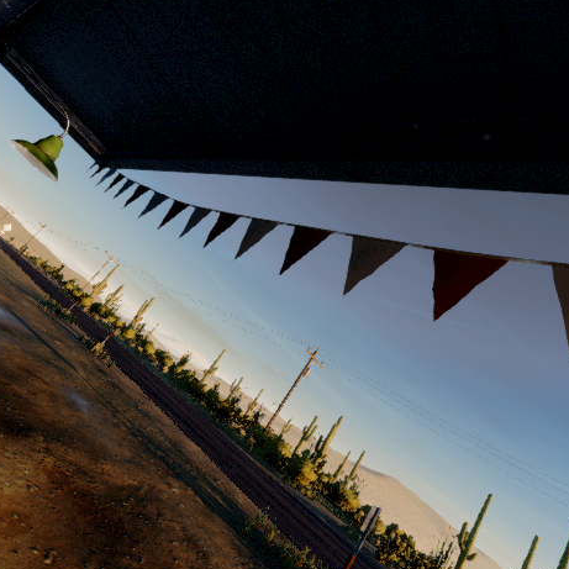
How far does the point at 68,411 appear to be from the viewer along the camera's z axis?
22.9 ft

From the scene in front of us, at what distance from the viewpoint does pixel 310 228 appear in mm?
2717

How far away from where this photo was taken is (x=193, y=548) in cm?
548

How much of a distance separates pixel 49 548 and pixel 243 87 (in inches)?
177

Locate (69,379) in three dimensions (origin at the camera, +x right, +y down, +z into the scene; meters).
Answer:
(-5.16, 2.25, 9.08)

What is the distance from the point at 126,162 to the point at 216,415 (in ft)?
81.2

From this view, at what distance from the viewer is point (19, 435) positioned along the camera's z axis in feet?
15.7

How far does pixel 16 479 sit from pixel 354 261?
4.14 meters

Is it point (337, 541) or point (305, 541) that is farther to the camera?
point (337, 541)

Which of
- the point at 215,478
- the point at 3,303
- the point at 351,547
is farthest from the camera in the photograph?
the point at 351,547

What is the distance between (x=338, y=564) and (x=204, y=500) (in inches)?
211

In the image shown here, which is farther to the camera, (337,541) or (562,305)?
(337,541)

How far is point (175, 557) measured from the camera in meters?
4.92

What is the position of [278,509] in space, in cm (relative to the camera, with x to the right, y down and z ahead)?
(-27, 667, 1232)

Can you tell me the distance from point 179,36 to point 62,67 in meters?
3.12

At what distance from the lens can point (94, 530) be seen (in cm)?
421

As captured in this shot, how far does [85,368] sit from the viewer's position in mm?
11811

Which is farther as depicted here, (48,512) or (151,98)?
(151,98)

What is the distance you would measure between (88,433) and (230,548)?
3.00 metres

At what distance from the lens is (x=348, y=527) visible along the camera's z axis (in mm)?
20252

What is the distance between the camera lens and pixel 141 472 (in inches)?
266

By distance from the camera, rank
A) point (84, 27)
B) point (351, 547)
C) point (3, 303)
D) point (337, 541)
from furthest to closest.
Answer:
point (351, 547) > point (337, 541) > point (3, 303) > point (84, 27)

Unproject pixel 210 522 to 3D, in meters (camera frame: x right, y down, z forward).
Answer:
(-1.32, 4.09, 6.99)
